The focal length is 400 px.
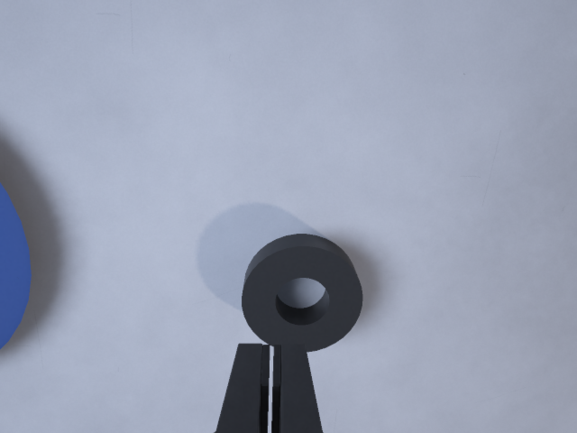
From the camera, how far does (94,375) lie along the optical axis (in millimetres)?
274

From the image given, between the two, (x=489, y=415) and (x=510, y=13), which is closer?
(x=510, y=13)

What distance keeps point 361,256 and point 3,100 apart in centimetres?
21.8

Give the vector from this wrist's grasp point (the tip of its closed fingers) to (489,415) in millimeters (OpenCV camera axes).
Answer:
(153, 99, 177)

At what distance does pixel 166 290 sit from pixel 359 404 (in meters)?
0.159

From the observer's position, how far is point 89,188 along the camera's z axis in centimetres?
23.1

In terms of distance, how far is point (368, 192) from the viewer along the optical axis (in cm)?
23.6

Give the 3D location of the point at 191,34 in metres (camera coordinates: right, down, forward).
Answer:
(-0.050, -0.093, 0.206)

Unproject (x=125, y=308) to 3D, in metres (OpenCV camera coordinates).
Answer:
(-0.104, 0.059, 0.257)

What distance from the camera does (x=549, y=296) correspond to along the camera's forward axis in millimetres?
263

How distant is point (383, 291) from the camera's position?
0.847 ft

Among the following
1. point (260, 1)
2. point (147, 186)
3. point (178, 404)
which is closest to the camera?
point (260, 1)

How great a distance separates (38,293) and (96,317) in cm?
3.8

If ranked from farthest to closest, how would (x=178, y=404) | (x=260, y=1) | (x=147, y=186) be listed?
(x=178, y=404)
(x=147, y=186)
(x=260, y=1)

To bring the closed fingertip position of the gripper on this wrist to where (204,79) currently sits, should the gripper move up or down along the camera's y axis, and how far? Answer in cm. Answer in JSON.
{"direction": "up", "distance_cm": 11.9}

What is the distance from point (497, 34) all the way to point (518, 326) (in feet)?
0.605

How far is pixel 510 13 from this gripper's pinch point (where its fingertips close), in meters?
0.212

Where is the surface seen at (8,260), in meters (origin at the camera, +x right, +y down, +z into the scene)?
(-0.160, 0.025, 0.230)

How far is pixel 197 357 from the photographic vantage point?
27.1 centimetres

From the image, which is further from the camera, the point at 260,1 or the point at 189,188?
the point at 189,188

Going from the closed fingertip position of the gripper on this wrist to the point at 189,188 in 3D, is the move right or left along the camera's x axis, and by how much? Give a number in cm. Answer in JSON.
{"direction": "left", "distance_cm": 5.2}

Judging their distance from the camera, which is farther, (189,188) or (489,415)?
(489,415)

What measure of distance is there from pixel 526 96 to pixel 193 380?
0.271m

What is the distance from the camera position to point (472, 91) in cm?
21.9

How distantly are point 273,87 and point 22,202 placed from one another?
0.159m

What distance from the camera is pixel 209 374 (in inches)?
10.86

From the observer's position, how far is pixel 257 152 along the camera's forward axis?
0.226 metres
